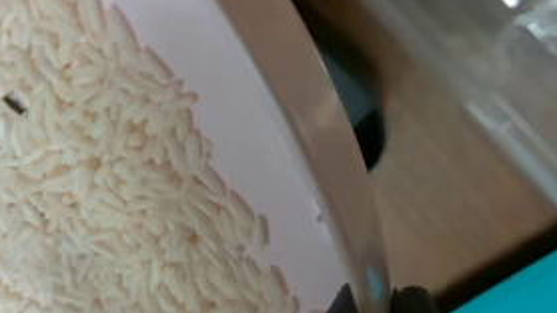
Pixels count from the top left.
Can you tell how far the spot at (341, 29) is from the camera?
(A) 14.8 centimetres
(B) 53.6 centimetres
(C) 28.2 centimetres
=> (C)
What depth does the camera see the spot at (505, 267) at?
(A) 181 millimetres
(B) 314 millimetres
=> (B)
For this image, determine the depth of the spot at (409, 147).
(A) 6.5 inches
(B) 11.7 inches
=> (B)
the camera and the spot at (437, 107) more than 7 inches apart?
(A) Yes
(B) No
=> (A)
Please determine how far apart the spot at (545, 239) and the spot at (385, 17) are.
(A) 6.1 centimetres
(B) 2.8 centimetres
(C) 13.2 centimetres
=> (C)
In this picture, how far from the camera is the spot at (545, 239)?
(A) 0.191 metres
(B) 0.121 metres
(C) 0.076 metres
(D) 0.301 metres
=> (D)
